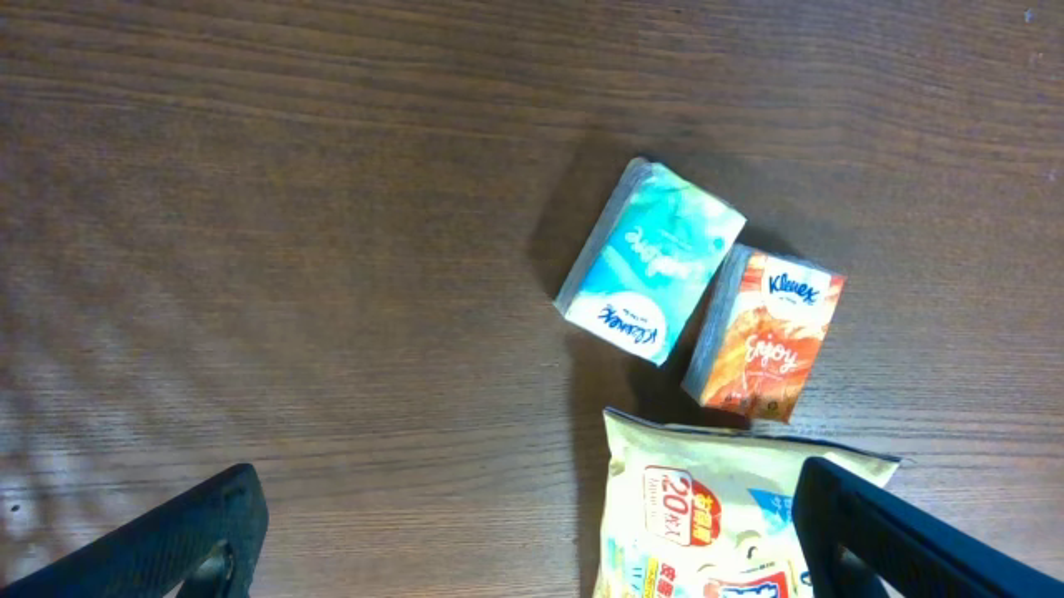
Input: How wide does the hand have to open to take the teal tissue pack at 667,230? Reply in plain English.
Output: I'd put it at 5.4 centimeters.
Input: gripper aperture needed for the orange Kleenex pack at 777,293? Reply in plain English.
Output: About 5.3 centimeters.
